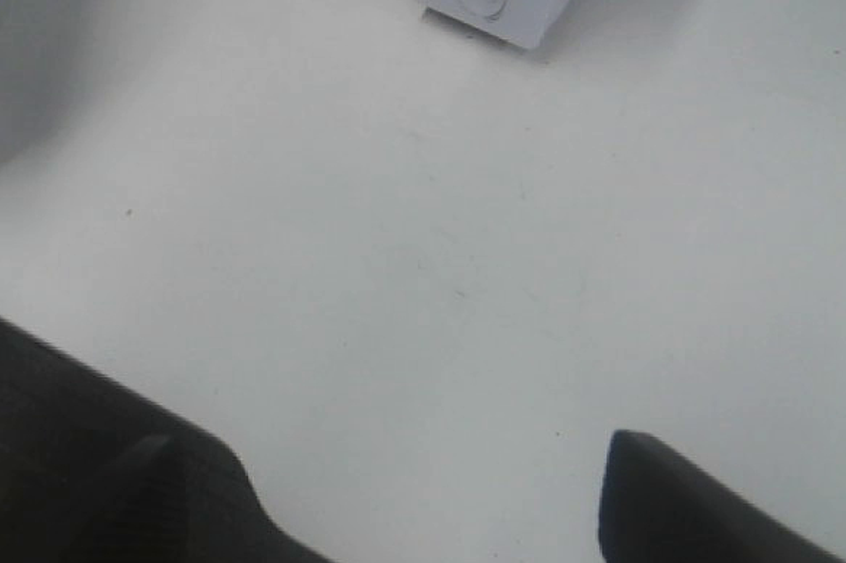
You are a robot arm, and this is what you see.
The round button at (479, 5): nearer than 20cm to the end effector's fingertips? nope
